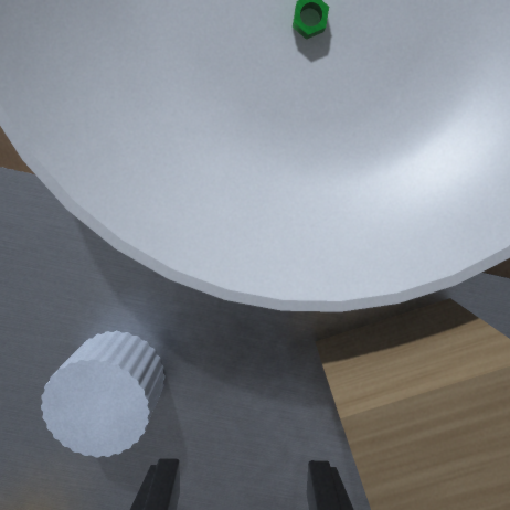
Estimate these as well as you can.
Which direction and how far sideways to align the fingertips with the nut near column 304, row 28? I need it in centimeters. 1.8 cm to the right
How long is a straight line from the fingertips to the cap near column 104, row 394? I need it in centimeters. 5.0 cm
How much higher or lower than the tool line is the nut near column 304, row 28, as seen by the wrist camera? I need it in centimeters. 12.9 cm up
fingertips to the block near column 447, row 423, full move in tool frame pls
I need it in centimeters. 5.2 cm to the right / 2.8 cm up / 1.6 cm back
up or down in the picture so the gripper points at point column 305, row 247 up
